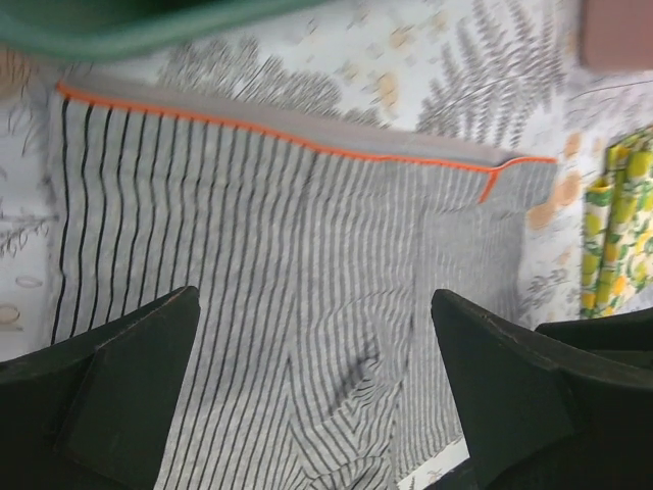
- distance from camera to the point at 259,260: 0.200 metres
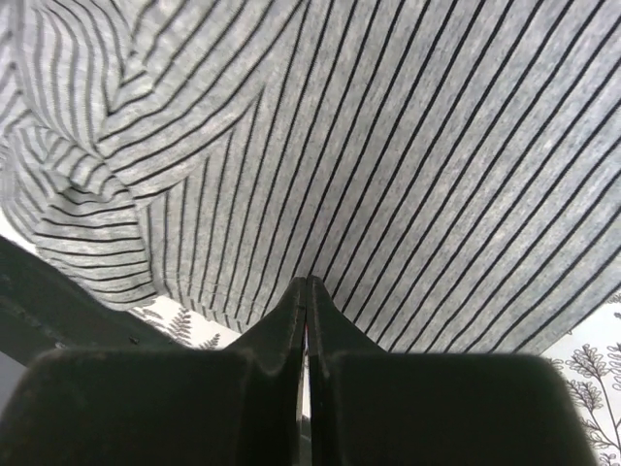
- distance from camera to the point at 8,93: 0.151 metres
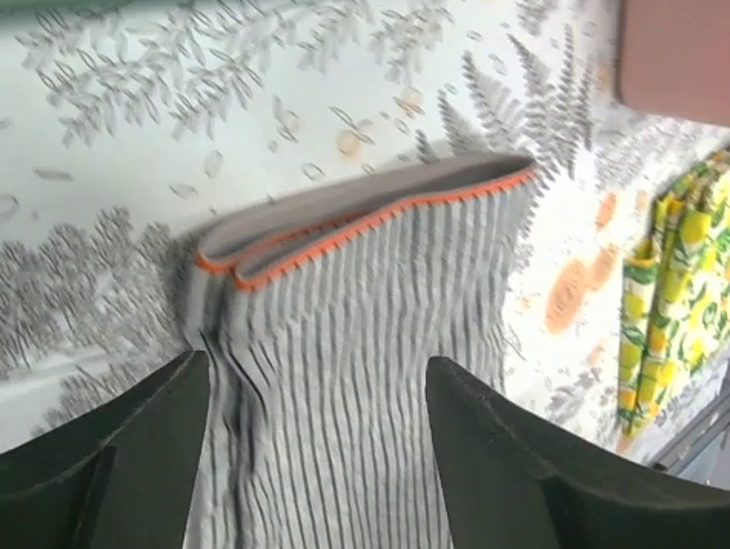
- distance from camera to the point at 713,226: 0.454 metres
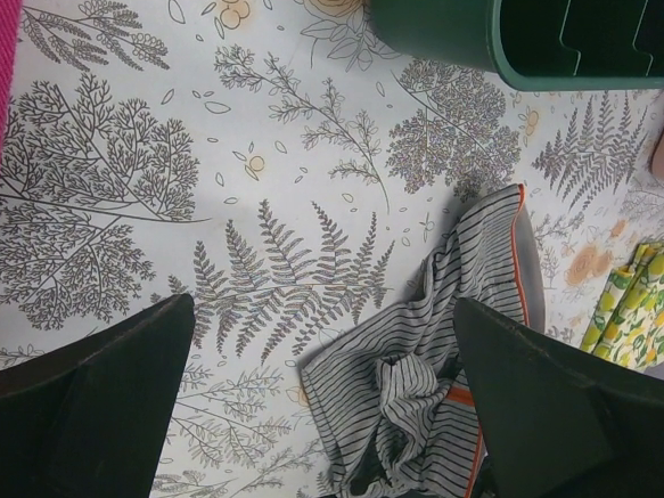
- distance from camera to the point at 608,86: 0.192 metres
